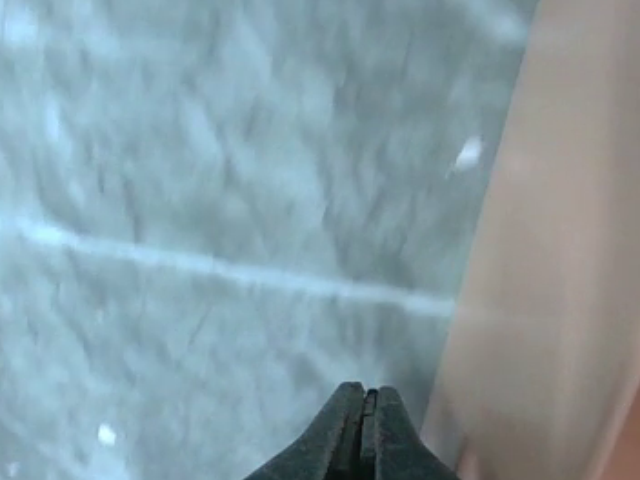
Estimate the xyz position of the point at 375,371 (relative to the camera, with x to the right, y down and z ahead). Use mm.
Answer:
(13, 30, 162)

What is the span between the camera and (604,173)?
0.320ft

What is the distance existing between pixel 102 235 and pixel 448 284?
0.07 metres

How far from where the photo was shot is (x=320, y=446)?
10.8 cm

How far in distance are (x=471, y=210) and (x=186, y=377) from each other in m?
0.07

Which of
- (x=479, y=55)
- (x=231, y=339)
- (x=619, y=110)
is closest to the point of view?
(x=619, y=110)

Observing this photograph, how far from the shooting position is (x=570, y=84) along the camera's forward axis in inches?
4.52

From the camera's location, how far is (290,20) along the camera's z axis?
13.9 centimetres

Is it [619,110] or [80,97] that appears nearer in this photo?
[619,110]

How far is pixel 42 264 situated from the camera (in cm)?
16.1

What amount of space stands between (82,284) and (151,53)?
5.2 centimetres

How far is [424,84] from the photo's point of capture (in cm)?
14.0

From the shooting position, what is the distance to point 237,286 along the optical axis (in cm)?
15.8

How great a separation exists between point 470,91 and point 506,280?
0.04 metres

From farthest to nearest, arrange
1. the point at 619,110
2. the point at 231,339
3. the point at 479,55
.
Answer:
the point at 231,339, the point at 479,55, the point at 619,110

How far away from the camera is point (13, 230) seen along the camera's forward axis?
159mm

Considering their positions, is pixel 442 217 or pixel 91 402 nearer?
pixel 442 217

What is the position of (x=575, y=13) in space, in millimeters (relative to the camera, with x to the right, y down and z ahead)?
(42, -37, 117)

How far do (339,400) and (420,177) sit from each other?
0.157 feet

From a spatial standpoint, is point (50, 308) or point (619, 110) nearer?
point (619, 110)

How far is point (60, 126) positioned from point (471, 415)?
0.325 ft

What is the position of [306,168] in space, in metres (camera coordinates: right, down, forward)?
(-0.002, -0.014, 0.148)

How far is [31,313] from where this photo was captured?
0.17 meters
